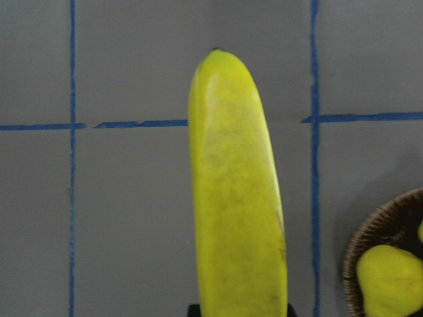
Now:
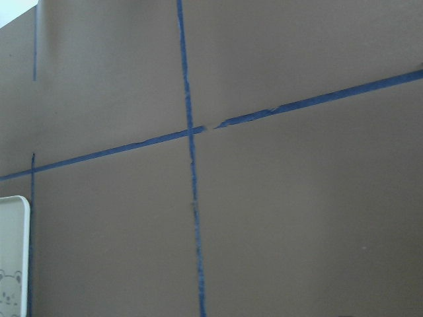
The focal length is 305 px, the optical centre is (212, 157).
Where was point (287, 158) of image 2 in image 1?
[145, 164]
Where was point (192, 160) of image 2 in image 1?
[72, 152]
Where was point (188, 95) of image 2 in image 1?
[73, 92]
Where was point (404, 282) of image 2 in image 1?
hidden
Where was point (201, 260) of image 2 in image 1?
[73, 236]
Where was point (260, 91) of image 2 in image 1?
[132, 104]
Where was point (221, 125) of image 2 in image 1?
[98, 126]
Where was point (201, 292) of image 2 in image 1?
[71, 260]
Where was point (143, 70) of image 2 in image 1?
[35, 56]
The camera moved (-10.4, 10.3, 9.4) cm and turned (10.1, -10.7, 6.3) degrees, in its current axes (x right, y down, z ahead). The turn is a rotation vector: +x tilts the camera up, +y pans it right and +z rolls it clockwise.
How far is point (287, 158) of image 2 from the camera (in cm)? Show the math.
Same point in image 1: (145, 164)
Lens distortion: small
With the camera's turn undone = (145, 164) rotated by (-10.1, 10.7, -6.3) degrees = (206, 222)
Disparity in x = 206 − 287 = -81 px
Pixels from centre = 206 − 212 = -6 px
Depth = (focal length × move right − pixels from centre × move ahead) / disparity = (305 × (-10.4) − (-6) × 9.4) / (-81) = (-3172 − (-56.4)) / (-81) = -3115.6 / (-81) = 38.5 cm
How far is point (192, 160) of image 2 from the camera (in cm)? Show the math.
Same point in image 1: (72, 152)
Lens distortion: small
With the camera's turn undone = (72, 152) rotated by (-10.1, 10.7, -6.3) degrees = (138, 217)
Disparity in y = 217 − 160 = 57 px
Pixels from centre = 217 − 157 = 60 px
Depth = (focal length × move down − pixels from centre × move ahead) / disparity = (305 × 10.3 − 60 × 9.4) / 57 = (3141.5 − 564) / 57 = 2577.5 / 57 = 45.2 cm
